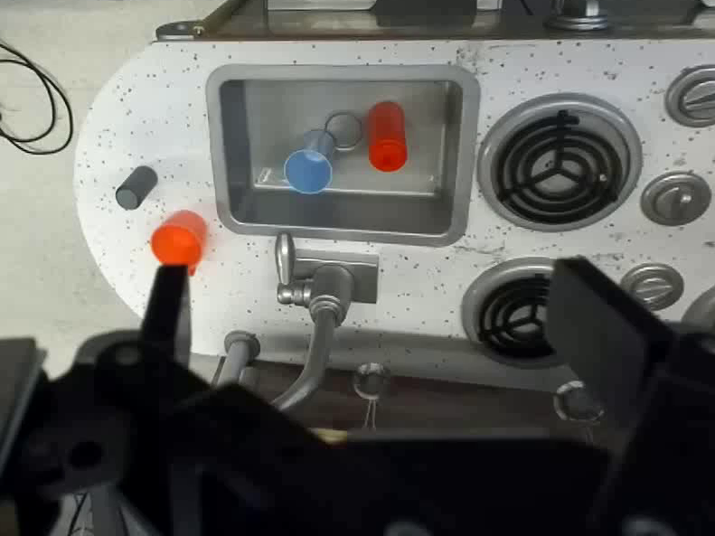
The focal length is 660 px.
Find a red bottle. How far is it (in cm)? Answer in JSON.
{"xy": [387, 136], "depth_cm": 58.9}
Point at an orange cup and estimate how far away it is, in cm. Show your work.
Pixel: (178, 237)
Endpoints: (154, 230), (203, 248)
Span in pixels = sqrt((203 - 154)^2 + (248 - 230)^2) = 52 px
Real span: about 5.4 cm
Distance from the camera = focal length * real span / span in pixels = 660 * 5.4 / 52 = 68.5 cm
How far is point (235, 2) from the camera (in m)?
0.729
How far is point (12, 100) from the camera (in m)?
1.333
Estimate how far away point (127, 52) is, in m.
1.221
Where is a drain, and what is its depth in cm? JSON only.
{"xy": [344, 131], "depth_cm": 66.2}
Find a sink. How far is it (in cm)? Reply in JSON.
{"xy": [467, 147], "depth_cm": 58.5}
